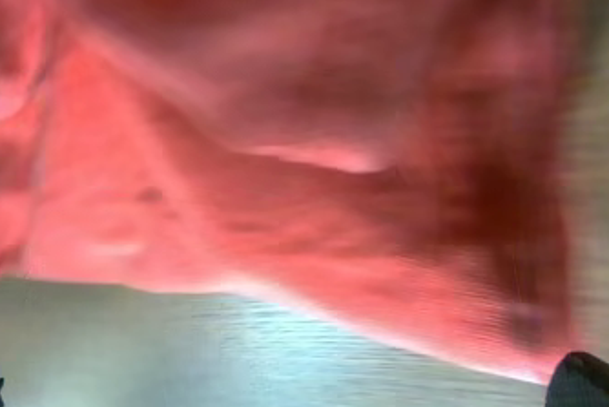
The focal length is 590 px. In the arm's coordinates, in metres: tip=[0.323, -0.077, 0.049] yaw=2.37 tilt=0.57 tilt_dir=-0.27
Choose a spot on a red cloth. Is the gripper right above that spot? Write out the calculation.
Red cloth: pixel (50, 79)
Spot straight below the gripper: (386, 198)
Error right in the picture ≈ -0.095 m
Error up in the picture ≈ 0.002 m
Picture right, in the arm's axes = (cos(yaw), sin(yaw)) = (cos(2.37), sin(2.37)) = (-0.717, 0.697)
Picture up, in the arm's axes = (-sin(yaw), cos(yaw)) = (-0.697, -0.717)
Move = error right · picture right + error up · picture up = -0.095 · (-0.717, 0.697) + 0.002 · (-0.697, -0.717) = (0.067, -0.068) m
New position = tip + move = (0.323, -0.077) + (0.067, -0.068) = (0.390, -0.145) m
Distance to move = √(0.067² + (-0.068)²) = 0.095 m
Lined up (within 0.02 m)? 0.095 ≥ 0.02, so no
